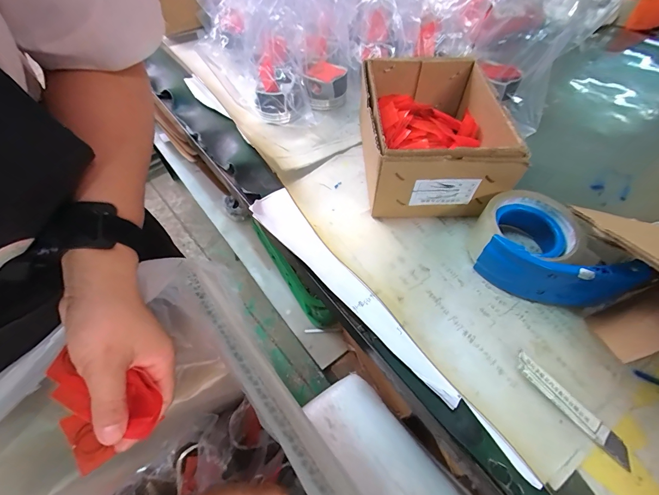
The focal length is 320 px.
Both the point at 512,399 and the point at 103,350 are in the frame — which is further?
the point at 512,399

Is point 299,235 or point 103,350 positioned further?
point 299,235

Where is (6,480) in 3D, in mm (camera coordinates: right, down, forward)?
(-291, 210, 287)

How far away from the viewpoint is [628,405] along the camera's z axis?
27.4cm

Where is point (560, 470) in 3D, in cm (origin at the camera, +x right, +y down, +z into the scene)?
(17.8, 17.2, 24.6)

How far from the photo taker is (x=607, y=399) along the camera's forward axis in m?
0.275

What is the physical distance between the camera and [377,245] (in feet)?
1.190

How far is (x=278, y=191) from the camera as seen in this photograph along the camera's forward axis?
402mm

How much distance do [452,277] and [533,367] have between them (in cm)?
10.6

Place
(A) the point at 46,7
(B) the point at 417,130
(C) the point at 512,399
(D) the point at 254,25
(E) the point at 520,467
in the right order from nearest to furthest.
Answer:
(A) the point at 46,7, (E) the point at 520,467, (C) the point at 512,399, (B) the point at 417,130, (D) the point at 254,25

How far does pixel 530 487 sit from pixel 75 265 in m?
0.375

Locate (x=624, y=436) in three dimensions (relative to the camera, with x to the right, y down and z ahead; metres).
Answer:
(0.240, 0.153, 0.259)

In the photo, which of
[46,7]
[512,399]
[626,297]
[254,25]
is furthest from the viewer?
[254,25]

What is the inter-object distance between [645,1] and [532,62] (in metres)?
0.412

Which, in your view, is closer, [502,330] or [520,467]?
[520,467]

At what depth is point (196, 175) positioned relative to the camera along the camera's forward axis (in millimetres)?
1031

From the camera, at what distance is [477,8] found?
53.8 centimetres

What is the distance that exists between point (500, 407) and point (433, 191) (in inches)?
8.35

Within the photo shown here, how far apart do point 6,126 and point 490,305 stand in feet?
1.251

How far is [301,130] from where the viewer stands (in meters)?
0.471

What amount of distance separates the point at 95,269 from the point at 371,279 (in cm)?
23.6

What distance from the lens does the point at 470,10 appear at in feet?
1.778

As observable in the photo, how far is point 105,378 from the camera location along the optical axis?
0.222 metres
